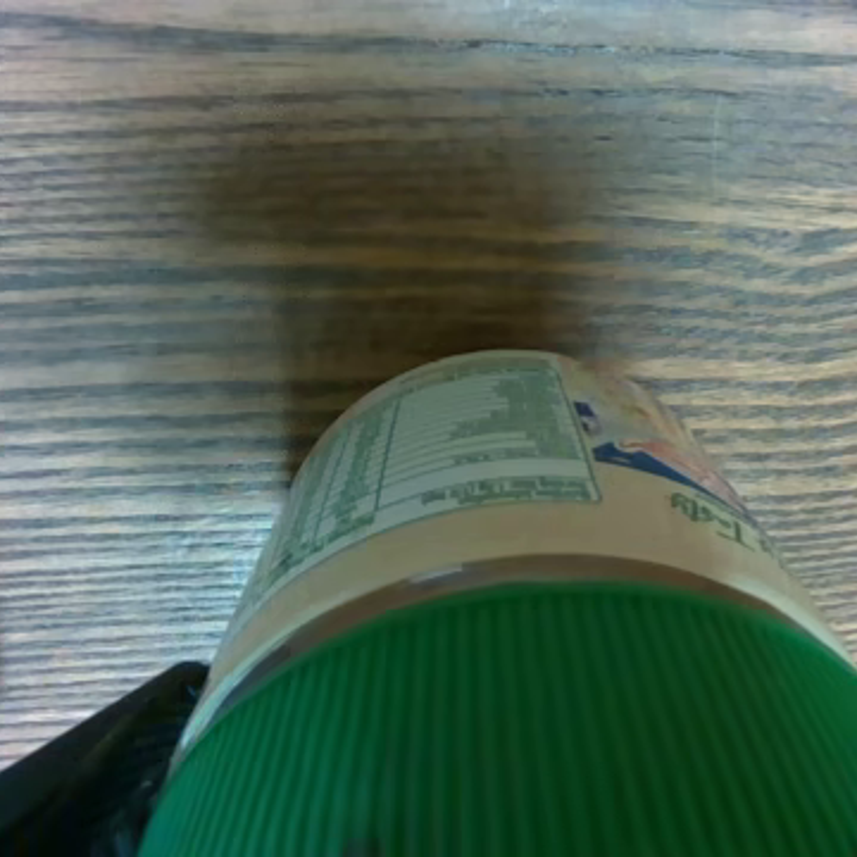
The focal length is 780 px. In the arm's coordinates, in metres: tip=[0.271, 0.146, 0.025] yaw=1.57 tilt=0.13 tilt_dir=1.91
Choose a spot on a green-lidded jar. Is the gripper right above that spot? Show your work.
Green-lidded jar: pixel (508, 686)
Where the gripper would land: (506, 563)
Error right in the image ~ -0.005 m
Error up in the image ~ 0.030 m (measured in the arm's xy plane; from this camera angle, the point appears below the landing spot)
Image right, in the arm's axes = (cos(yaw), sin(yaw)) = (cos(1.57), sin(1.57)) = (0.001, 1.000)
Image up, in the arm's axes = (-sin(yaw), cos(yaw)) = (-1.000, 0.001)
Move = error right * image right + error up * image up = -0.005 * (0.001, 1.000) + 0.030 * (-1.000, 0.001) = (-0.030, -0.005) m
New position = tip + move = (0.271, 0.146) + (-0.030, -0.005) = (0.241, 0.141) m
Distance to move = sqrt((-0.030)**2 + (-0.005)**2) = 0.030 m
Lined up (within 0.02 m)? 0.030 >= 0.02, so no
